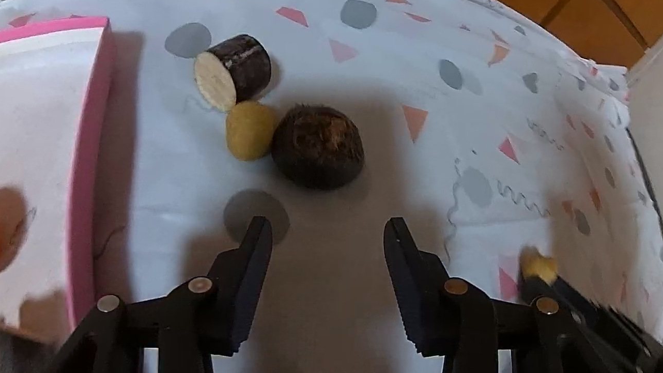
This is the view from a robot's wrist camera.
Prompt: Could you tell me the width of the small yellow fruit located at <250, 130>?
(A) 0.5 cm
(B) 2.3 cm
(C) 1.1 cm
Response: B

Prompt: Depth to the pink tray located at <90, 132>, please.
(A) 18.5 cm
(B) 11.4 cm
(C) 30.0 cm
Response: B

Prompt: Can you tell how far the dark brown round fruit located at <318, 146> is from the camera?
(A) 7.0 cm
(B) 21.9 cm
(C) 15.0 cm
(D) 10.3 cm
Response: C

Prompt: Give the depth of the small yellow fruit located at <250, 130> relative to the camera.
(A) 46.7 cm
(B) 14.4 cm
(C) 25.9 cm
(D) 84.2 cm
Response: B

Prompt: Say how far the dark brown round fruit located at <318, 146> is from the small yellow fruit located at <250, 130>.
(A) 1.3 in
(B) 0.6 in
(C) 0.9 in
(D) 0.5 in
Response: A

